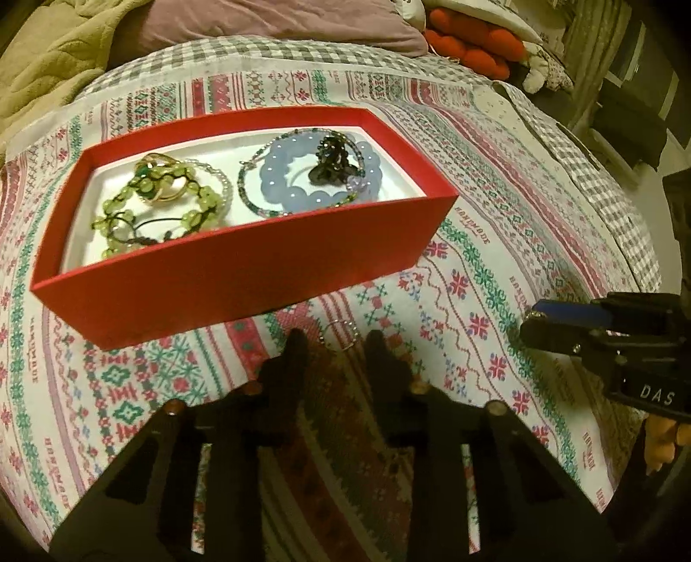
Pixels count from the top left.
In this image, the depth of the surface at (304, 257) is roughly 4 inches.
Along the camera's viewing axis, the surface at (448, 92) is 14 inches out.
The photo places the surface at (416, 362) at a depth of 5 inches.
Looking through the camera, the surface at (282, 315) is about 5 inches away.
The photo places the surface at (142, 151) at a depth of 4 inches.
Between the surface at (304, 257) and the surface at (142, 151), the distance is 4 inches.
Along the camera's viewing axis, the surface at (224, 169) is 5 inches out.
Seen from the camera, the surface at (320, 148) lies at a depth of 5 inches.
